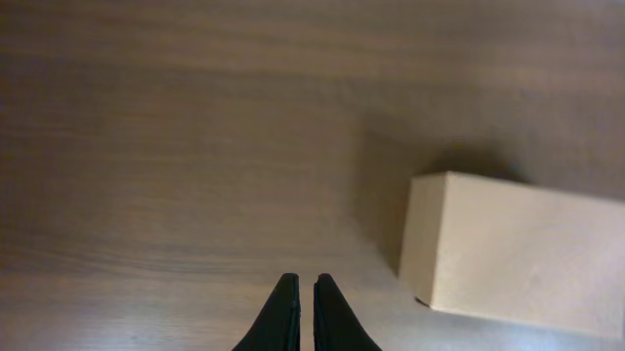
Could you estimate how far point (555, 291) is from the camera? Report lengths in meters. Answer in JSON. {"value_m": 0.316}
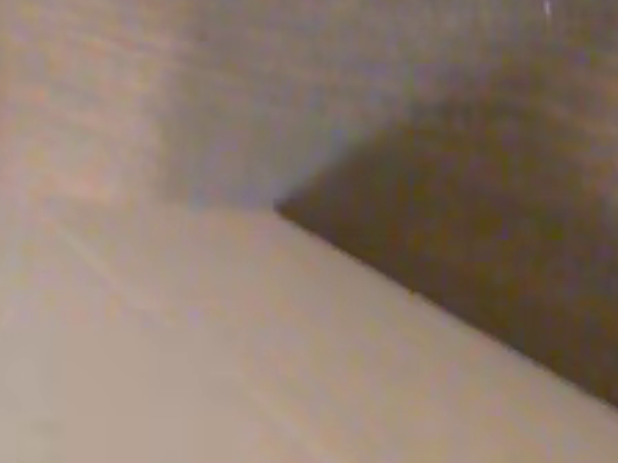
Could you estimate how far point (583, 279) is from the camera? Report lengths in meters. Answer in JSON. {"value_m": 0.236}
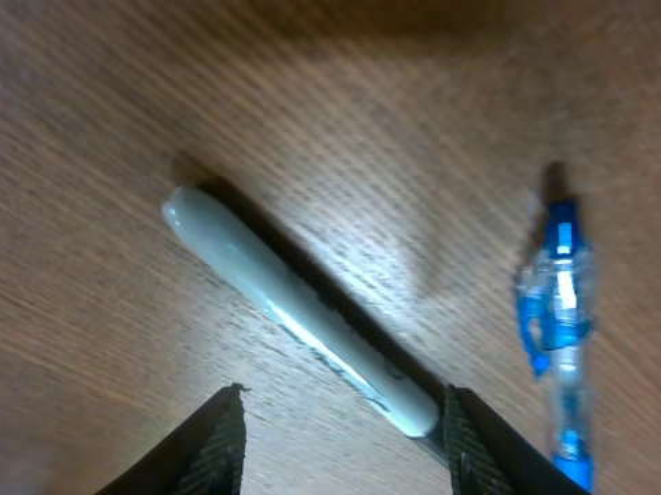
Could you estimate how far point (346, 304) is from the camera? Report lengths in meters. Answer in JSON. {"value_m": 0.108}
